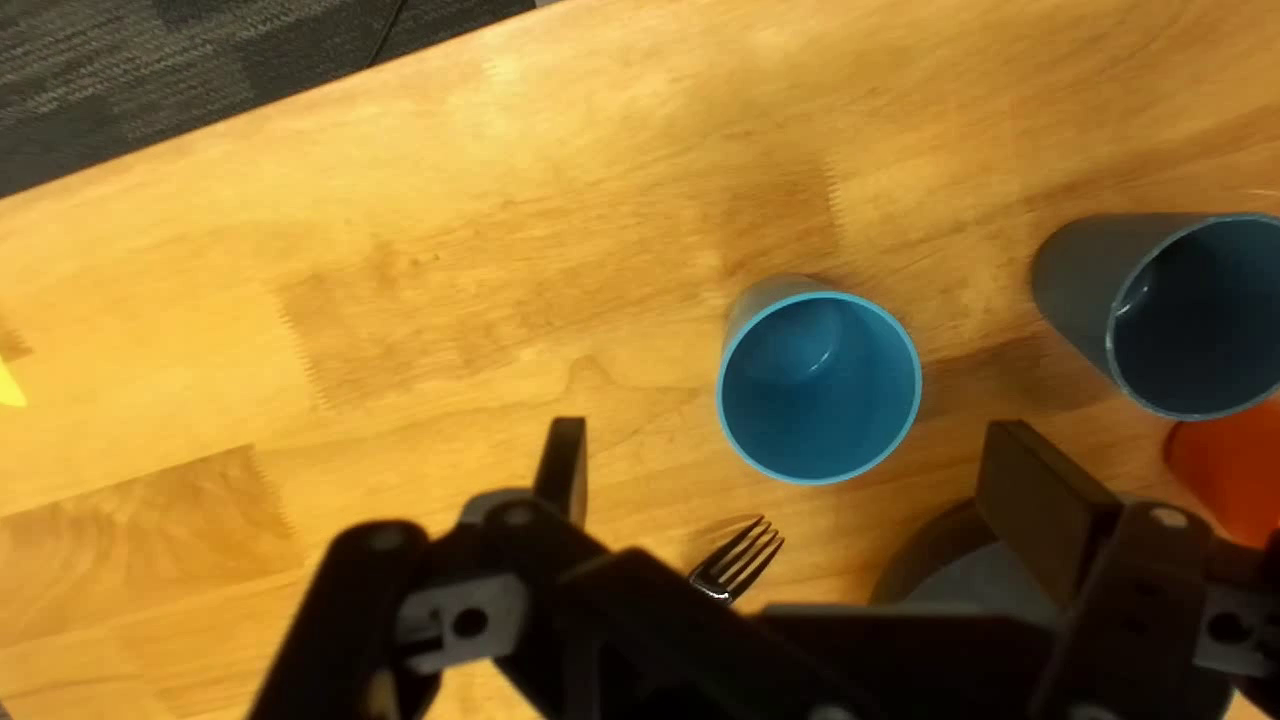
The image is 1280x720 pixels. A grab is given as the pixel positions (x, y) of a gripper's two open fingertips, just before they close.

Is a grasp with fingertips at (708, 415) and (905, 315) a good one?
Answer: Yes

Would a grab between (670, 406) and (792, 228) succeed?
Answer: No

